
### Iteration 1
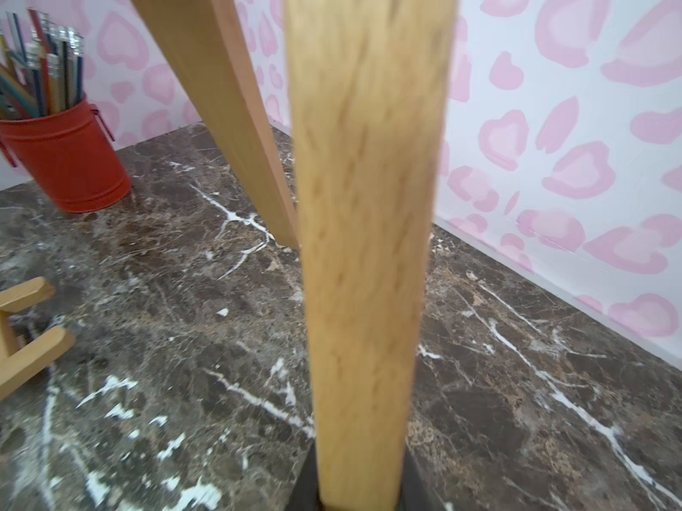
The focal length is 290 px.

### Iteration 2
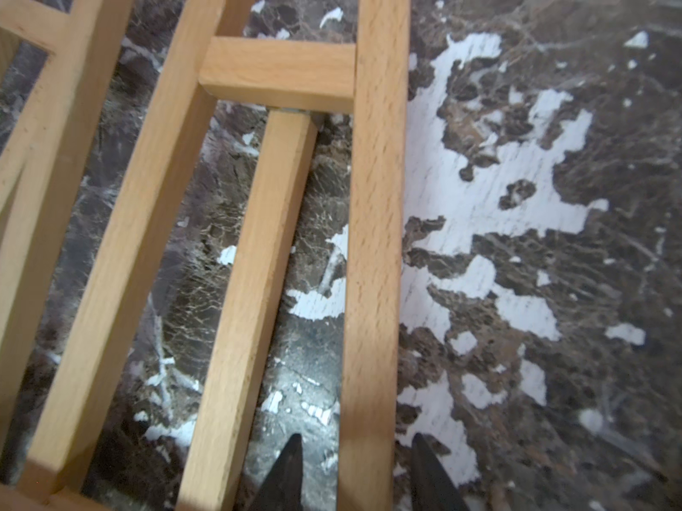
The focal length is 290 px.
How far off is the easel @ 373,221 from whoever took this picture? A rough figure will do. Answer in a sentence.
It's 9 centimetres away.
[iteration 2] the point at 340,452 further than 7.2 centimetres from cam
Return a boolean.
true
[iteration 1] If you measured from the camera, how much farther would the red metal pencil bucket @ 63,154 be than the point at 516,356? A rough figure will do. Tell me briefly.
Roughly 5 centimetres.
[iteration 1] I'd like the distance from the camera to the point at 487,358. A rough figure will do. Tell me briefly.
29 centimetres or so.
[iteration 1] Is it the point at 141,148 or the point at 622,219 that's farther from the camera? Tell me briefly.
Probably the point at 141,148.
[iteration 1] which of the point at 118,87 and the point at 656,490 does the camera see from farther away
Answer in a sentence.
The point at 118,87 lies farther out.
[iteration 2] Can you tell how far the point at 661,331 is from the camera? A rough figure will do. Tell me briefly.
About 9 centimetres from the camera.
